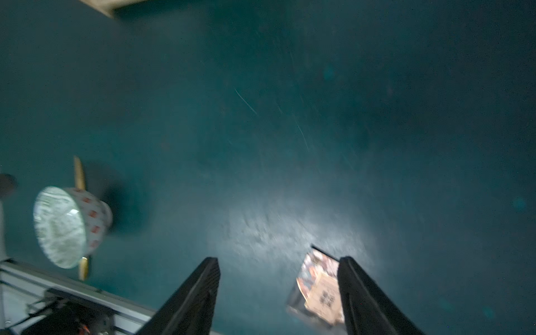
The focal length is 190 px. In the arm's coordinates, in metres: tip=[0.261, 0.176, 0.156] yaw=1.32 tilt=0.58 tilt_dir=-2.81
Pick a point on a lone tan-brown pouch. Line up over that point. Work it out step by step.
Lone tan-brown pouch: at (318, 289)
Going straight down, the gripper lands at: (313, 210)
Offset right in the picture ≈ 0.006 m
Offset up in the picture ≈ -0.089 m
Picture right, in the arm's axes = (cos(yaw), sin(yaw)) = (cos(1.32), sin(1.32)) = (0.248, 0.969)
Picture up, in the arm's axes = (-sin(yaw), cos(yaw)) = (-0.969, 0.248)
Move = offset right × picture right + offset up × picture up = 0.006 × (0.248, 0.969) + (-0.089) × (-0.969, 0.248) = (0.088, -0.016) m
Goal = tip + move = (0.261, 0.176) + (0.088, -0.016) = (0.349, 0.160) m
Distance to move = √(0.088² + (-0.016)²) = 0.089 m
Lined up to begin with (within 0.02 m)? 0.089 ≥ 0.02, so no
